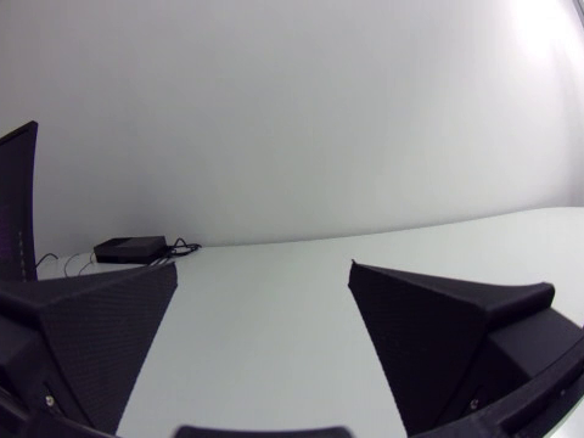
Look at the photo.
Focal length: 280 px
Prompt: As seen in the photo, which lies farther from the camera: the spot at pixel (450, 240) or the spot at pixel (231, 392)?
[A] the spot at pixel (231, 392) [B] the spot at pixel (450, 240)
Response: B

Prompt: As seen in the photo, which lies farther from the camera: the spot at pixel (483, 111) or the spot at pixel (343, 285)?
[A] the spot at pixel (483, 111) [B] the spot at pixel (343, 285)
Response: A

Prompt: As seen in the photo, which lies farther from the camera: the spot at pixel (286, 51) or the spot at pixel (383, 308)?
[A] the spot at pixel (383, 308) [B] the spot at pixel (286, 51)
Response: B

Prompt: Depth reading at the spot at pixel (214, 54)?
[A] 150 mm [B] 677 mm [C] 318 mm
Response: B

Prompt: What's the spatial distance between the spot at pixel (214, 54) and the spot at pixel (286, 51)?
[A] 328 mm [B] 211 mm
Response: B

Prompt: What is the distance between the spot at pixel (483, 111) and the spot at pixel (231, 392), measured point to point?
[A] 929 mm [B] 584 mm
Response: A

